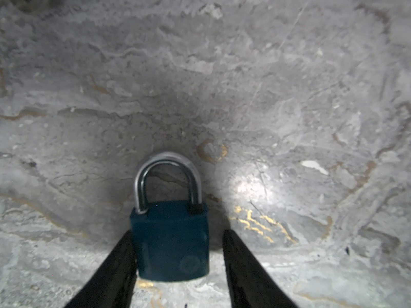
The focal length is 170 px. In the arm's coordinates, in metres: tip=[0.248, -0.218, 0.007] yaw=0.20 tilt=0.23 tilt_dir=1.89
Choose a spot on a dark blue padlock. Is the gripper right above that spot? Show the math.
Dark blue padlock: pixel (170, 240)
Going straight down, the gripper lands at: (178, 244)
Offset right in the picture ≈ -0.005 m
Offset up in the picture ≈ 0.012 m
Picture right, in the arm's axes = (cos(yaw), sin(yaw)) = (cos(0.20), sin(0.20)) = (0.980, 0.199)
Picture up, in the arm's axes = (-sin(yaw), cos(yaw)) = (-0.199, 0.980)
Move = offset right × picture right + offset up × picture up = -0.005 × (0.980, 0.199) + 0.012 × (-0.199, 0.980) = (-0.007, 0.011) m
Target = tip + move = (0.248, -0.218) + (-0.007, 0.011) = (0.241, -0.207) m
Length of the move = √((-0.007)² + 0.011²) = 0.013 m
Lined up (within 0.02 m)? 0.013 < 0.02, so yes
